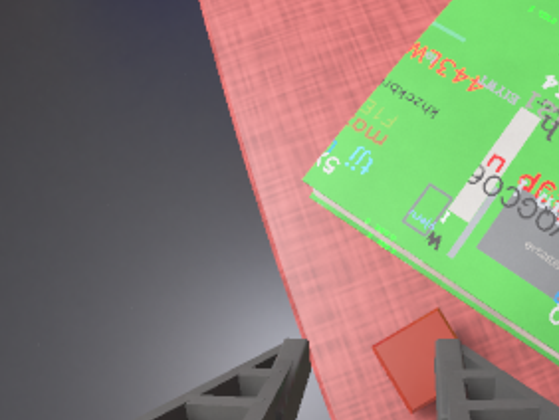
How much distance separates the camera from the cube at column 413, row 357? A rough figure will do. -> 0.20 m
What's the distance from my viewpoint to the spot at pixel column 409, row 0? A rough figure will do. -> 0.27 m
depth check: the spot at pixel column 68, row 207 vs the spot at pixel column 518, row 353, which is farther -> The spot at pixel column 68, row 207
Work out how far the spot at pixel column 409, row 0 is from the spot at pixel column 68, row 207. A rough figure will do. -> 0.91 m
